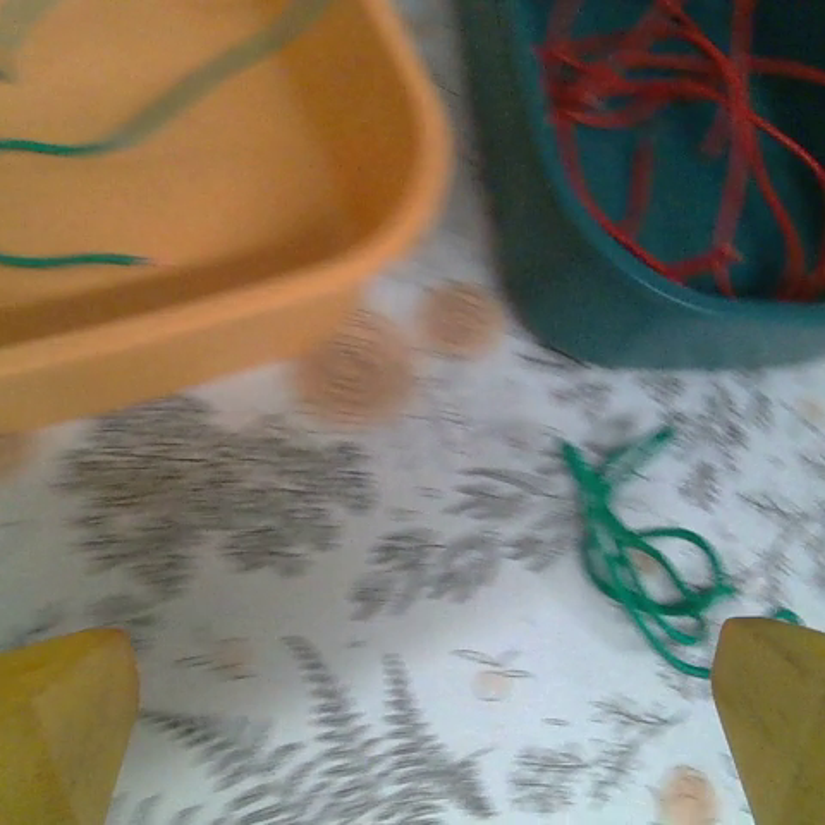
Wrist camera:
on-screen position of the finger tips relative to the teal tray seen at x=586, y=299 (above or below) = Below.
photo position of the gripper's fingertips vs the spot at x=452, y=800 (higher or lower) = Higher.
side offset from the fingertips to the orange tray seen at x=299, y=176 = 41 mm left.
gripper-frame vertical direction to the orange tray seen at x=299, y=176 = Up.
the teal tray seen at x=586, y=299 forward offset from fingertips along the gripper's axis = 113 mm.
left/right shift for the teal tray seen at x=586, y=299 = 47 mm right.
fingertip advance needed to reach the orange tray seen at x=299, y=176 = 171 mm.
